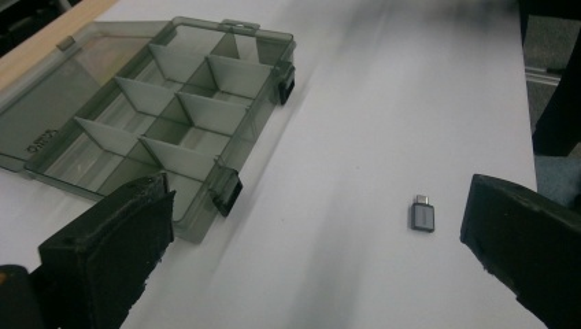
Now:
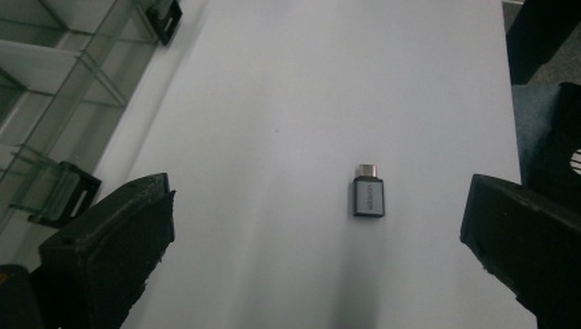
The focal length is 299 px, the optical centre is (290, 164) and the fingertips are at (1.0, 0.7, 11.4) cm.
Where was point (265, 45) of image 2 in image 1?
[350, 110]
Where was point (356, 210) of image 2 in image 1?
[414, 224]
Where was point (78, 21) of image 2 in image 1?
[228, 85]
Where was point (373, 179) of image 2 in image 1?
[426, 205]
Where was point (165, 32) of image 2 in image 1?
[285, 96]
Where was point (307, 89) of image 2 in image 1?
[379, 142]
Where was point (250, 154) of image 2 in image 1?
[338, 181]
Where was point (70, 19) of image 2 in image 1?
[222, 83]
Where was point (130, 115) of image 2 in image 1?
[258, 148]
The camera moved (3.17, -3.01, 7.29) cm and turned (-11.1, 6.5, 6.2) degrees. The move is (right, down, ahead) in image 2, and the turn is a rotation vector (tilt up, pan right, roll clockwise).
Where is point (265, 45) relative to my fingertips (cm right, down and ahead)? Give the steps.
Match in image 1: (350, 110)
Lens distortion: small
With the camera's turn undone = (350, 110) rotated by (11.1, -6.5, -6.2) degrees = (308, 44)
Parallax in x = 308 - 265 = 43 px
Pixels from centre = 308 - 290 = 18 px
Depth = (focal length * move right - pixels from centre * move ahead) / parallax = (299 * 3.17 - 18 * 7.29) / 43 = (947.83 - 131.22) / 43 = 816.61 / 43 = 19.0 cm
Right of the camera = (x - centre x) * depth / focal length = (265 - 290) * 19.0 / 299 = -1.6 cm
Down from the camera = (y - centre y) * depth / focal length = (45 - 164) * 19.0 / 299 = -7.6 cm
Offset = (right, down, depth) - fingertips = (-1.6, -7.6, 19.0) - (1.0, 0.7, 11.4) = (-2.6, -8.3, 7.6) cm
Between the fingers? no
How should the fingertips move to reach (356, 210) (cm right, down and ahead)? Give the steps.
Match in image 1: (414, 224)
Lens distortion: small
With the camera's turn undone = (414, 224) rotated by (11.1, -6.5, -6.2) degrees = (377, 153)
Parallax in y = 153 - 210 = -57 px
Pixels from centre = 153 - 164 = -11 px
Depth = (focal length * move down - pixels from centre * move ahead) / parallax = (299 * (-3.01) - (-11) * 7.29) / (-57) = (-899.99 - (-80.19)) / (-57) = -819.8 / (-57) = 14.4 cm
Right of the camera = (x - centre x) * depth / focal length = (356 - 290) * 14.4 / 299 = 3.2 cm
Down from the camera = (y - centre y) * depth / focal length = (210 - 164) * 14.4 / 299 = 2.2 cm
Offset = (right, down, depth) - fingertips = (3.2, 2.2, 14.4) - (1.0, 0.7, 11.4) = (2.2, 1.5, 3.0) cm
Between the fingers? no
